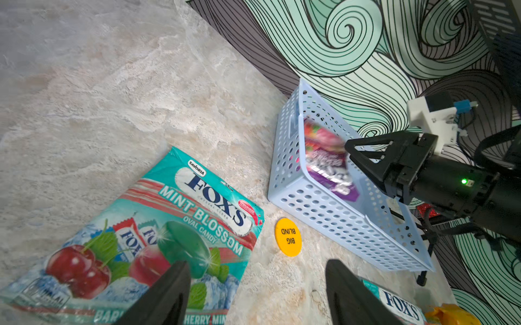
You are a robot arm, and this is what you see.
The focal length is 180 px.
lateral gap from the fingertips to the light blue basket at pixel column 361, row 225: 6.0 inches right
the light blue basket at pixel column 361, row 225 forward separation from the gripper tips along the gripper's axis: 5.5 inches
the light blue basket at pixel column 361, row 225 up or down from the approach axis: down
